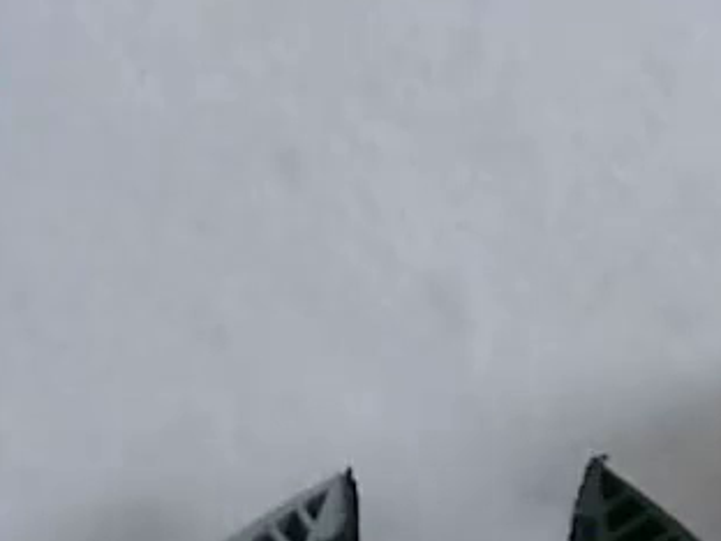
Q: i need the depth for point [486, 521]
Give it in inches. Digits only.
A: 6.2
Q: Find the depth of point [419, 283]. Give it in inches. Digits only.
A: 6.2
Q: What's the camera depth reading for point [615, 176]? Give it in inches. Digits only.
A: 6.2
